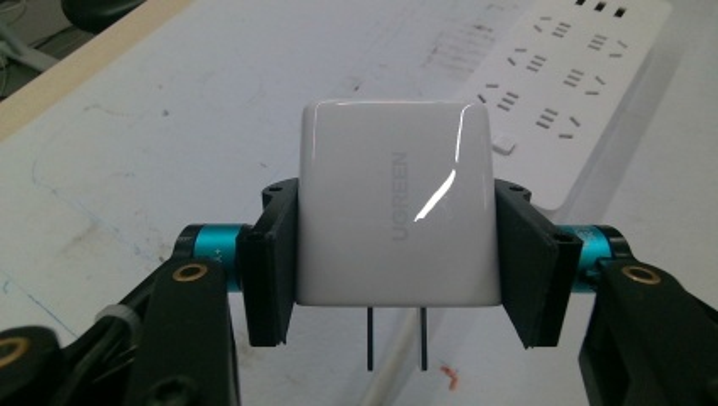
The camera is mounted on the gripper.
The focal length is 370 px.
From the viewpoint of this photo, the white UGREEN charger at column 393, row 207 is 9.5 centimeters away.
The depth of the surface at column 220, row 58 is 31.5 centimeters.
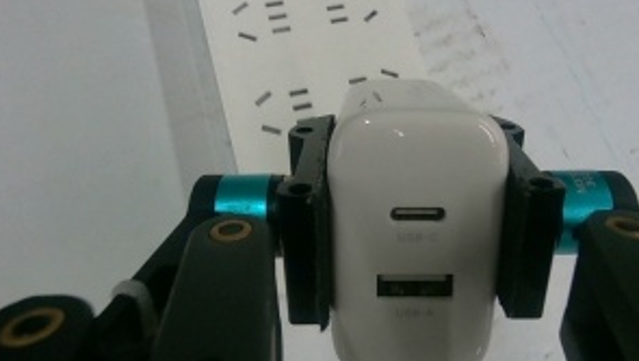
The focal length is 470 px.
From the viewpoint of this photo, the surface at column 559, row 288 is 20.8 centimeters away.
The depth of the surface at column 178, row 193 is 20.8 centimeters.
